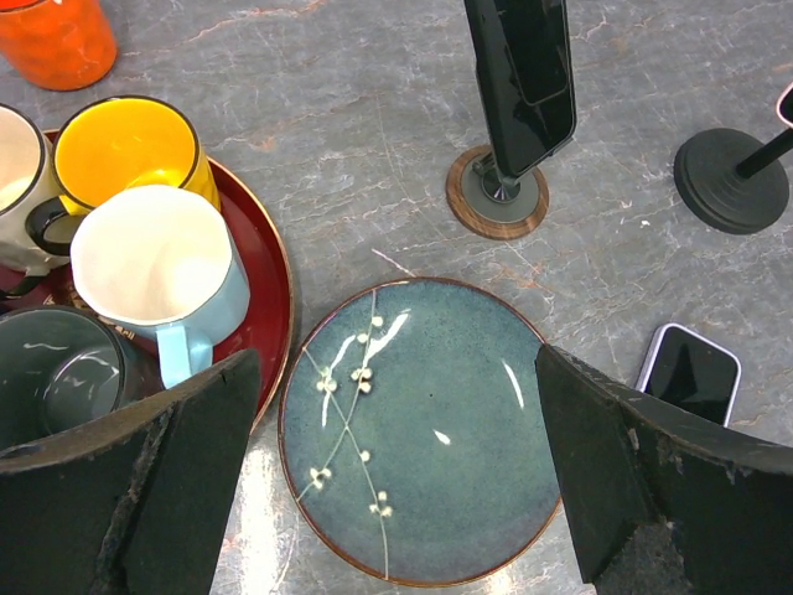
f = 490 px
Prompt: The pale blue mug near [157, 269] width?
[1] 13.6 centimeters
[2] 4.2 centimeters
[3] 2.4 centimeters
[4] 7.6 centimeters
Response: [4]

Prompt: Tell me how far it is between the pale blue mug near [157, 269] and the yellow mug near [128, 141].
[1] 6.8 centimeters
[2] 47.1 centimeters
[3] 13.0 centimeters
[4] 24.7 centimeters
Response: [3]

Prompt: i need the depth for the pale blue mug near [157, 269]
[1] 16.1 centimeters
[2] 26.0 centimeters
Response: [2]

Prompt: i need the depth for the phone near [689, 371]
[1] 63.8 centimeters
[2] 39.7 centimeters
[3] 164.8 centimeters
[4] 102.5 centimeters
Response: [2]

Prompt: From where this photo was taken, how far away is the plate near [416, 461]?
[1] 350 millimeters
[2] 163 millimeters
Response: [1]

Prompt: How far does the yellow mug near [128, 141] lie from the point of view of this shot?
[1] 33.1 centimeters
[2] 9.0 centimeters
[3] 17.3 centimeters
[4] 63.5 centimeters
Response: [1]

